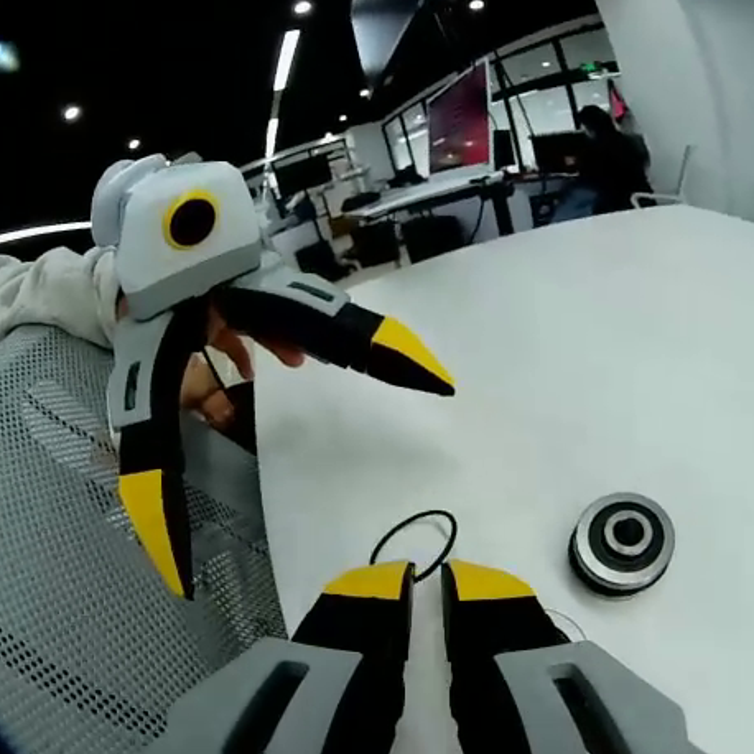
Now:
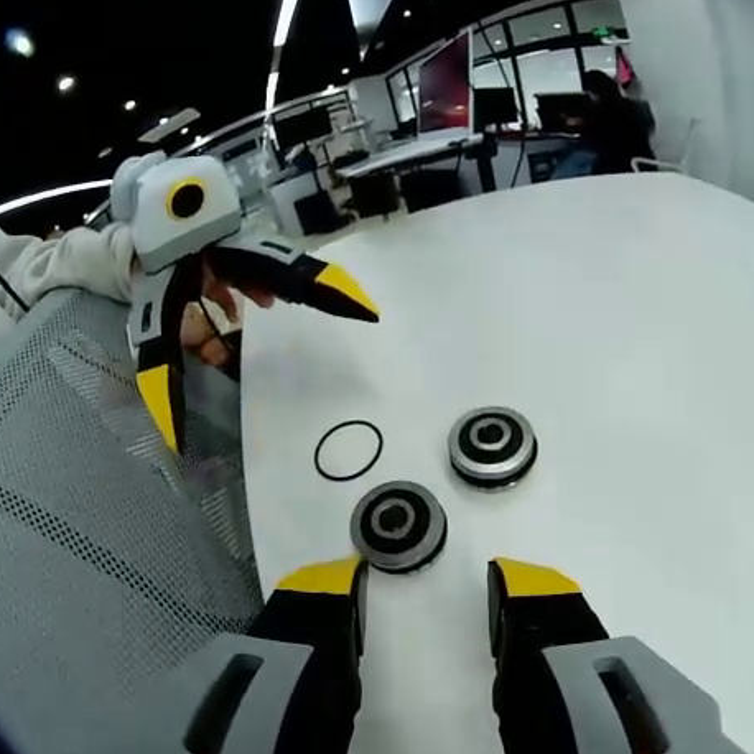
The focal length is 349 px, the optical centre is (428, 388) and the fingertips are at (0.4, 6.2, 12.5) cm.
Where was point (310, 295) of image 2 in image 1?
[360, 358]
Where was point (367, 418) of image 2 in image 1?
[433, 502]
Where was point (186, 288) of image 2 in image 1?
[187, 340]
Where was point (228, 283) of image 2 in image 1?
[240, 332]
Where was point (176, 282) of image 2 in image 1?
[174, 333]
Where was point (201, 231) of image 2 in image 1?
[209, 265]
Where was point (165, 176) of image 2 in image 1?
[164, 187]
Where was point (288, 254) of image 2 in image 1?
[330, 301]
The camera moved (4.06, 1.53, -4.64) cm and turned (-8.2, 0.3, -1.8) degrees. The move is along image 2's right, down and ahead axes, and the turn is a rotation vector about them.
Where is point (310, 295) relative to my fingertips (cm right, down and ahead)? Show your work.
Same point in image 1: (360, 358)
Lens distortion: too large to triangulate
Estimated depth ≈ 20.6 cm
Right of the camera ≈ -7.5 cm
Down from the camera ≈ -5.9 cm
Offset = (right, down, depth) - fingertips = (-7.5, -5.9, 20.6) - (0.4, 6.2, 12.5) = (-7.9, -12.1, 8.1) cm
Between the fingers? no
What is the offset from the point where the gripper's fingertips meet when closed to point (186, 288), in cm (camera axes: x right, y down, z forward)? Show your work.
Same point in image 1: (187, 340)
Lens distortion: too large to triangulate
Estimated depth ≈ 19.1 cm
Right of the camera ≈ -16.7 cm
Down from the camera ≈ -6.9 cm
Offset = (right, down, depth) - fingertips = (-16.7, -6.9, 19.1) - (0.4, 6.2, 12.5) = (-17.1, -13.1, 6.6) cm
Between the fingers? no
